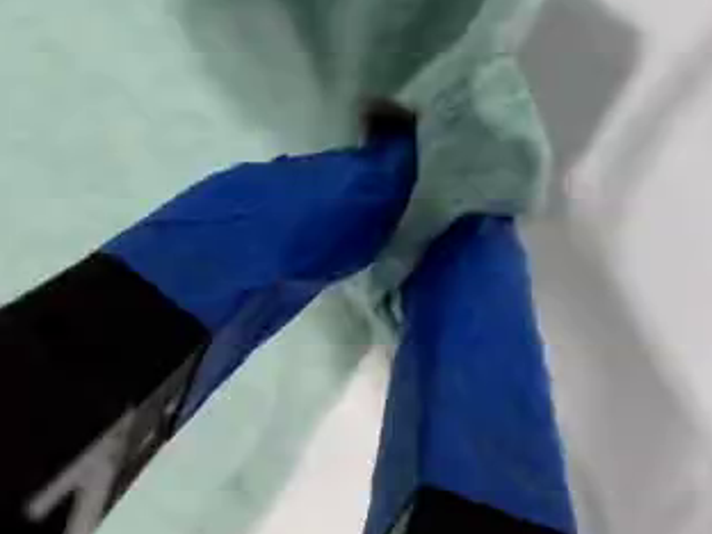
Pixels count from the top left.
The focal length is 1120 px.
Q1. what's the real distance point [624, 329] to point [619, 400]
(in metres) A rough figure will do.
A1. 0.02 m

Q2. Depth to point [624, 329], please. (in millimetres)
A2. 250 mm

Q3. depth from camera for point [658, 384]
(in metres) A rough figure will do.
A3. 0.25 m

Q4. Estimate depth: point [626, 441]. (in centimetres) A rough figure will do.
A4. 26 cm

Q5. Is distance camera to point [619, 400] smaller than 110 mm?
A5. no

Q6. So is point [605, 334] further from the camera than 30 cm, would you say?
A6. no

